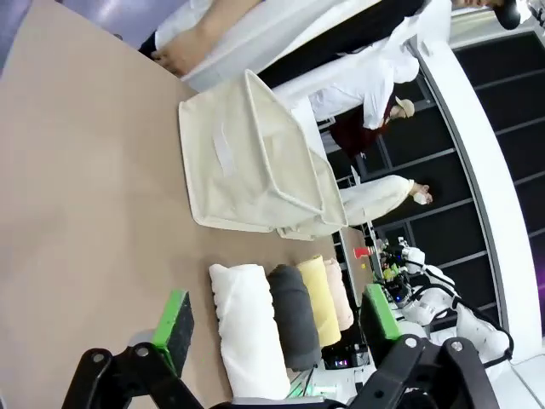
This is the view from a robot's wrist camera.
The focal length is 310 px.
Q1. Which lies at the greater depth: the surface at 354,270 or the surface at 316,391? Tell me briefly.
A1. Farther: the surface at 354,270

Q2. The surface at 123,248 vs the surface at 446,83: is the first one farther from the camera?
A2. No

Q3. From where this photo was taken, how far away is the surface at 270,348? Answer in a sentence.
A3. I'd say 39.6 centimeters.

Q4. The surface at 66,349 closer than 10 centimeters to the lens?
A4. No

